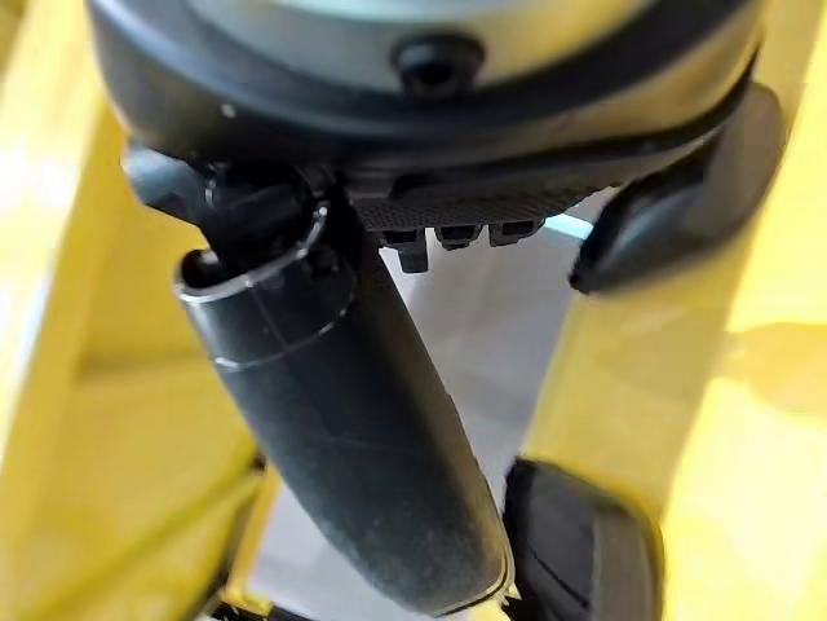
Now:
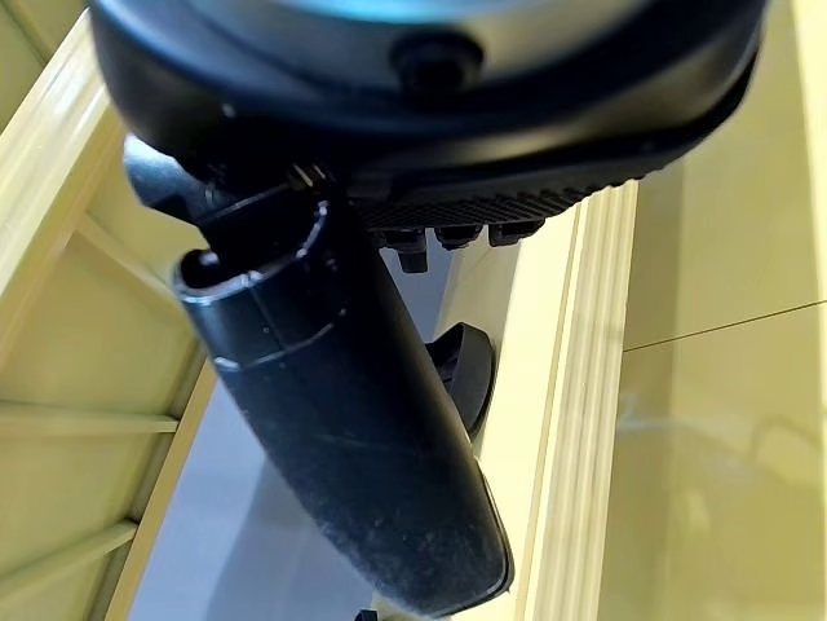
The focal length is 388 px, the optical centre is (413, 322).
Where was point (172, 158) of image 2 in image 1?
on the gripper
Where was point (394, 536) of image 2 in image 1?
on the gripper
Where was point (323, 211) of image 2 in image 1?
on the gripper
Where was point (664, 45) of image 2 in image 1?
on the gripper
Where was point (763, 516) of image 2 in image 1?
out of view
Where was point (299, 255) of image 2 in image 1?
on the gripper
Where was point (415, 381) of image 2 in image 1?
on the gripper
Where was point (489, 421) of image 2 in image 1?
[756, 217]
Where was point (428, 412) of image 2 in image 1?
on the gripper
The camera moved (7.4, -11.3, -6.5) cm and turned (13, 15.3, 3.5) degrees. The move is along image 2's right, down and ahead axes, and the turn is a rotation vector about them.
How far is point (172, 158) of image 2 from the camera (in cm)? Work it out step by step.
Same point in image 1: it moves with the camera, so can't triangulate
Estimated depth ≈ 5.4 cm
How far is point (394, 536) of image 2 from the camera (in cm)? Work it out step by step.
Same point in image 1: it moves with the camera, so can't triangulate
Estimated depth ≈ 7.2 cm
